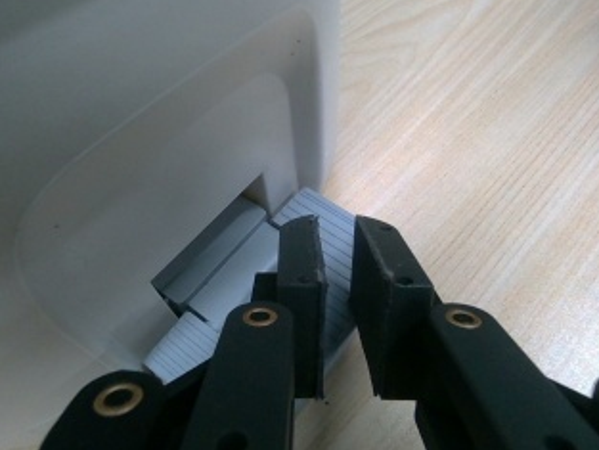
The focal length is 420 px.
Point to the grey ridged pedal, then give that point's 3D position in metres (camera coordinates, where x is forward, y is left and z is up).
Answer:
[318,203], at (0.111, -0.005, 0.006)

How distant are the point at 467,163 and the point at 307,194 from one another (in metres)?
0.070

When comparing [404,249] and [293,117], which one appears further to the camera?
[293,117]

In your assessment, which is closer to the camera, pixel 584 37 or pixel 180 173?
pixel 180 173

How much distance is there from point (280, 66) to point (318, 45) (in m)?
0.011

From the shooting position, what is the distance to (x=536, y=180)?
14.2 cm

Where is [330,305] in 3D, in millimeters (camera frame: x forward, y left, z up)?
(96, -7, -19)

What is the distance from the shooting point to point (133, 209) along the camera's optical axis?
0.067 m

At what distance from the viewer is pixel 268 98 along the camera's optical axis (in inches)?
3.63

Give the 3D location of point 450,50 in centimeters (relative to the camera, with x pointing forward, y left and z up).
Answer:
(19.2, -7.0, 8.1)

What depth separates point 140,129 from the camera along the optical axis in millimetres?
62

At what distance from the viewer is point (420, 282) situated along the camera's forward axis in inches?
2.72

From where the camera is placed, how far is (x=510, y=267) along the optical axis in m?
0.123

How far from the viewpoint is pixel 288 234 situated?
92 mm

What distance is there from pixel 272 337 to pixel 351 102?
0.137 m

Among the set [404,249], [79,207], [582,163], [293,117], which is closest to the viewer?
[79,207]

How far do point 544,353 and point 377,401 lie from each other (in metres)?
0.045

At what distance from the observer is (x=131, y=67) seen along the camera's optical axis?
63mm
